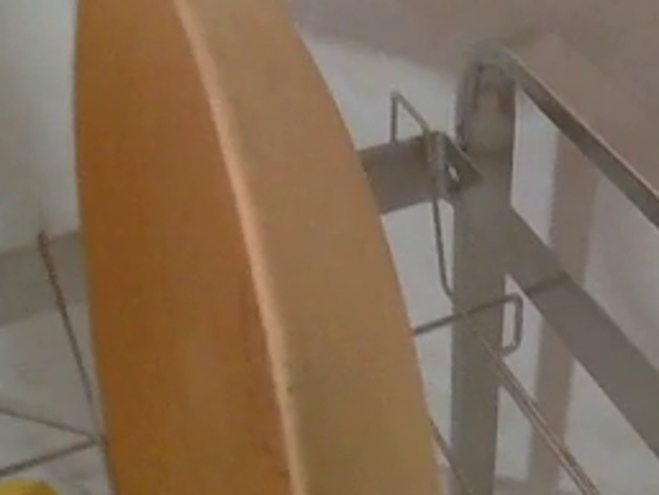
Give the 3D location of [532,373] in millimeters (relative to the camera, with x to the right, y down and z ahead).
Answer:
(105, 64, 520)

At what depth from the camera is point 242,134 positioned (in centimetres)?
12.6

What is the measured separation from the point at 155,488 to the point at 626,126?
15.7 cm

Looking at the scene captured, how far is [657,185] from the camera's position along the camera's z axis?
23.8 cm

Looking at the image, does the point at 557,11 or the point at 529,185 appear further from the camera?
the point at 529,185

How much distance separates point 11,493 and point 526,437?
0.491m

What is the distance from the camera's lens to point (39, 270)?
1.045 feet

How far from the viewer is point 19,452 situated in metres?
0.719

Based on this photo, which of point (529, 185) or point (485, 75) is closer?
point (485, 75)

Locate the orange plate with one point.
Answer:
[237,373]

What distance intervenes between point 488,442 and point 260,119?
0.362 metres

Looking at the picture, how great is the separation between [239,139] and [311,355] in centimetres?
2.8

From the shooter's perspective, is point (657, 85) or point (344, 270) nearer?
point (344, 270)

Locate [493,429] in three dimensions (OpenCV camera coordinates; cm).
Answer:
(7.4, 8.1, 45.7)

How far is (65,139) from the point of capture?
529 mm

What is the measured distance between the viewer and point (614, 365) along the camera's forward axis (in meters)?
0.282

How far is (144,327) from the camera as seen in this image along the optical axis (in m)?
0.274

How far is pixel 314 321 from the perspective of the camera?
11.9cm
